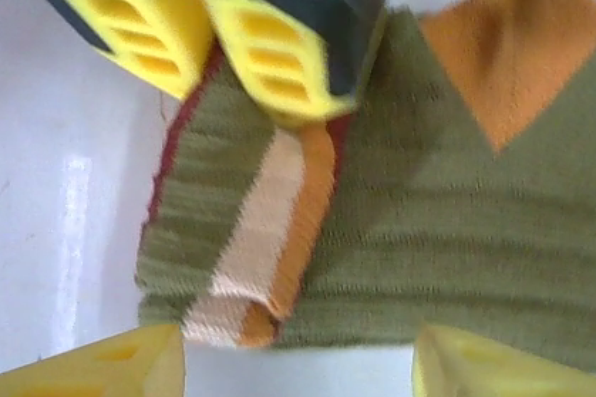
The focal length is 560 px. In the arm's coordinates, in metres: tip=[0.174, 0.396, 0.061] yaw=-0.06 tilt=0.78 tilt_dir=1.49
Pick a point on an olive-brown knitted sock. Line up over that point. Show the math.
Olive-brown knitted sock: pixel (464, 225)
Spot straight below the gripper: (293, 347)
Offset right in the picture ≈ 0.044 m
Offset up in the picture ≈ 0.031 m
Picture right, in the arm's axes = (cos(yaw), sin(yaw)) = (cos(-0.06), sin(-0.06)) = (0.998, -0.060)
Picture up, in the arm's axes = (-sin(yaw), cos(yaw)) = (0.060, 0.998)
Move = offset right × picture right + offset up × picture up = 0.044 × (0.998, -0.060) + 0.031 × (0.060, 0.998) = (0.046, 0.028) m
New position = tip + move = (0.174, 0.396) + (0.046, 0.028) = (0.220, 0.424) m
Distance to move = √(0.046² + 0.028²) = 0.054 m
Lined up before the move (within 0.02 m)? 0.054 ≥ 0.02, so no
